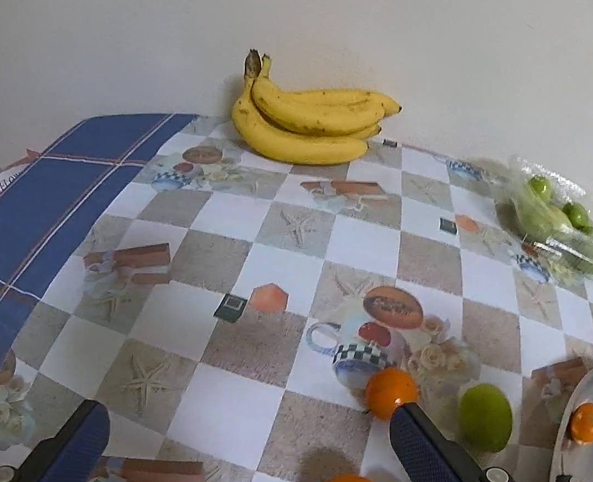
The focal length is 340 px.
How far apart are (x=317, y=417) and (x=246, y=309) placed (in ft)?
0.337

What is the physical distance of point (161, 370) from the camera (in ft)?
0.732

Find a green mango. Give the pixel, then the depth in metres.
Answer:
(485,423), 0.180 metres

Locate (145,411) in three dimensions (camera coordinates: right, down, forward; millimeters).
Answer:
(-105, 118, 200)

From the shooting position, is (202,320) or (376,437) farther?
(202,320)

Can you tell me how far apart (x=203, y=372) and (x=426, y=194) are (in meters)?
0.318

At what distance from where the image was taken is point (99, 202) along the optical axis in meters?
0.357

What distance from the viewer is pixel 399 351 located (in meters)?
0.247

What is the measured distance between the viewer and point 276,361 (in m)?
0.236

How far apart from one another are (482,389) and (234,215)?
272mm

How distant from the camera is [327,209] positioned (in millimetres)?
351

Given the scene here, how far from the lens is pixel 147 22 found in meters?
0.420

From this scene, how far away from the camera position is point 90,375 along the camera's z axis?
0.213 metres

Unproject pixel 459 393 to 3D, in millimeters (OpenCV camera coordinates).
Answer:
(132, 110, 223)

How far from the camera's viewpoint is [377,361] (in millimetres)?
239

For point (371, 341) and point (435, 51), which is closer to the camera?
point (371, 341)

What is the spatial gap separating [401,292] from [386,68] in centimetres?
30.9

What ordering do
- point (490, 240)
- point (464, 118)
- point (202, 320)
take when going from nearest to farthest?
point (202, 320)
point (490, 240)
point (464, 118)
